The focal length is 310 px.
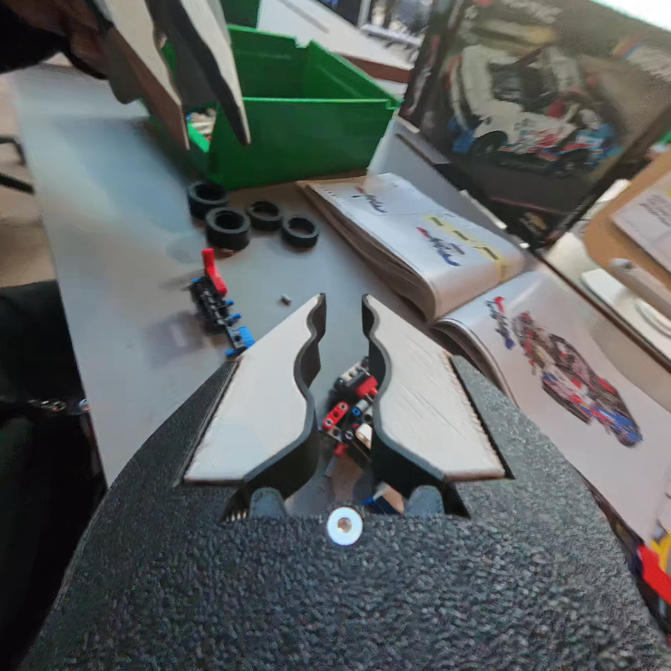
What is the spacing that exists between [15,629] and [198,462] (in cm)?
22.3

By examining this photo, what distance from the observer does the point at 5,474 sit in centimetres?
18.3

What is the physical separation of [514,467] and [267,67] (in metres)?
0.62

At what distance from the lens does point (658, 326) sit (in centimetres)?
43.5

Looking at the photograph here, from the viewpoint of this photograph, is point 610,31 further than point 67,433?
Yes

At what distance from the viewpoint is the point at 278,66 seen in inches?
18.96

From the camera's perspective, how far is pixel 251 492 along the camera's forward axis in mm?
64

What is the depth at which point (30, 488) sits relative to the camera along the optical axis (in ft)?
0.64

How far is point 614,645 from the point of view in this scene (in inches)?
1.55

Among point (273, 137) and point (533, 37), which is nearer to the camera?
point (273, 137)

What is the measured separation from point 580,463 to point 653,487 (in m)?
0.08

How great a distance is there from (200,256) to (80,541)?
23.6 centimetres

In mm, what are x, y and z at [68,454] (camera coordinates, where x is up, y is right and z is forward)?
(-83, -186, 225)

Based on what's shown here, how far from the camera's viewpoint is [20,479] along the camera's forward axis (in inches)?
7.47

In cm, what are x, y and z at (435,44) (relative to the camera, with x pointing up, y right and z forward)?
(56.1, 19.4, 57.2)

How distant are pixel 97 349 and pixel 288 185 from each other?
305 mm

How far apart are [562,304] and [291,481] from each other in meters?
0.42

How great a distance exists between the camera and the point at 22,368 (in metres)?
0.25

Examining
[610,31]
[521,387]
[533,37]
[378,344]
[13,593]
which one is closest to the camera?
[378,344]

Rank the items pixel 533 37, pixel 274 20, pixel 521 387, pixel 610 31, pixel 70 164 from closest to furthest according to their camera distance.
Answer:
pixel 521 387 < pixel 70 164 < pixel 610 31 < pixel 533 37 < pixel 274 20

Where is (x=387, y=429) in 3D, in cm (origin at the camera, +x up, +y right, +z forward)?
(-2.2, 1.3, 7.3)

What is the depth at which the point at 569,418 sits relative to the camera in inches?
11.66

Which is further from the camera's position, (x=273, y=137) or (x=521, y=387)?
(x=273, y=137)
